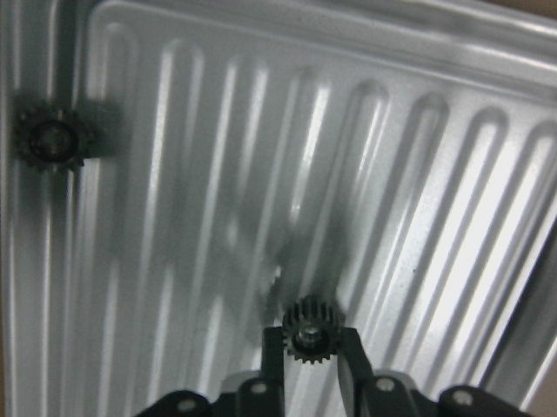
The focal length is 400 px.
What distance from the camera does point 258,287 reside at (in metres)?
0.155

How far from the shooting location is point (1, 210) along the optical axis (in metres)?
0.133

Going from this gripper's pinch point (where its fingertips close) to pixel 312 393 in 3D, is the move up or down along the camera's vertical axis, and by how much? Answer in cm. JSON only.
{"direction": "down", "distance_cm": 2.1}

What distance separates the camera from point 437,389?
6.68 inches

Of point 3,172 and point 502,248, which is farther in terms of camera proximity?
point 502,248

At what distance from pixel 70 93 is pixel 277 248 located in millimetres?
87

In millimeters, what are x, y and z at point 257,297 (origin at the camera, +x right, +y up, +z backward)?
(-9, -34, -156)

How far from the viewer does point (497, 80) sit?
129 millimetres

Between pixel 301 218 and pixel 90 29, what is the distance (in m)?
0.091

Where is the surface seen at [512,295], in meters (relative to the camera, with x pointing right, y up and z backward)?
(0.089, -0.034, -0.155)

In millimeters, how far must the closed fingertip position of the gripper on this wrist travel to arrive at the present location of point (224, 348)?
35

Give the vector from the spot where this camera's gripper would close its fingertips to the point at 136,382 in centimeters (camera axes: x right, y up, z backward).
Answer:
(-7.2, -1.6, -1.0)

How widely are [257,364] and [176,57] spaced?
0.397 feet

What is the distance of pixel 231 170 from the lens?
140 mm

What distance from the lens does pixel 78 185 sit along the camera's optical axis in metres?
0.142

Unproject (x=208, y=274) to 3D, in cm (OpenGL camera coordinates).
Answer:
(-2.7, -2.5, -15.3)

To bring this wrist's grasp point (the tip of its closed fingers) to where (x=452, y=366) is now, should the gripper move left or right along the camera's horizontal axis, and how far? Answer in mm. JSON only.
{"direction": "right", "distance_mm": 59}

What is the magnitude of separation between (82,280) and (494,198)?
15.4cm

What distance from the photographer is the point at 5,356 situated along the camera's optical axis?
15.1 centimetres

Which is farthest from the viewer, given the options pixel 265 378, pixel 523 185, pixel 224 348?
pixel 224 348

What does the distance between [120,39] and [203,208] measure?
0.060 metres

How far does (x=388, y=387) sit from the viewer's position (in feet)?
0.365

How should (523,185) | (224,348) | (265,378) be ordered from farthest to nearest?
(224,348), (523,185), (265,378)

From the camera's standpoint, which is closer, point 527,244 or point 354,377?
point 354,377

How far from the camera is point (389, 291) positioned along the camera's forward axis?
0.154 metres

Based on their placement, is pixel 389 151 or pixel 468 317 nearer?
pixel 389 151

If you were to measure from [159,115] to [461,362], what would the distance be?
5.94 inches
